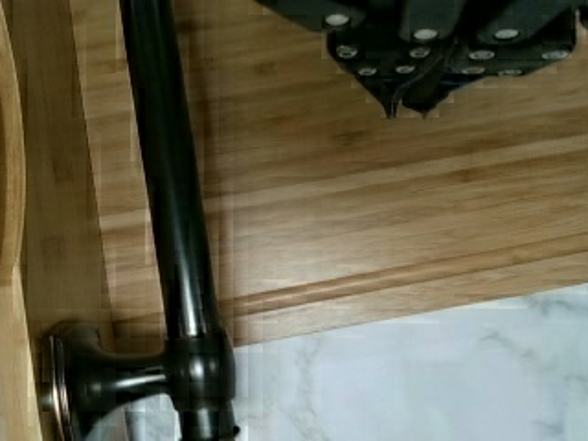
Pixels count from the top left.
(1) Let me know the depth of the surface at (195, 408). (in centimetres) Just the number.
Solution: 22.1
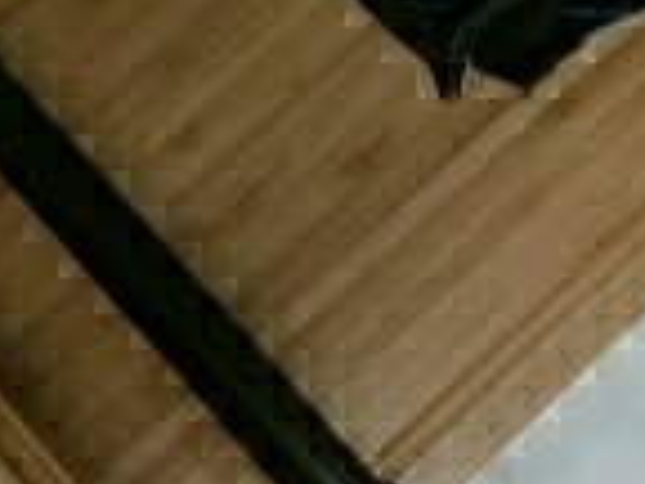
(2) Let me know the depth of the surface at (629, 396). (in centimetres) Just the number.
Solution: 44.2
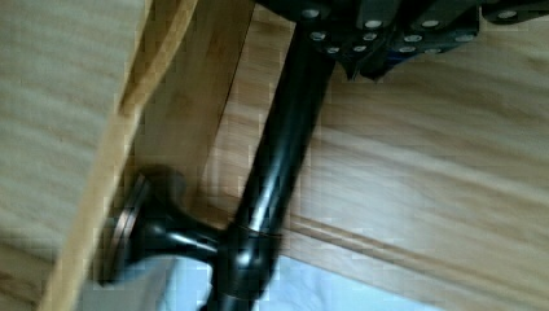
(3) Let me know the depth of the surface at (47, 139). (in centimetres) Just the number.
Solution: 26.2
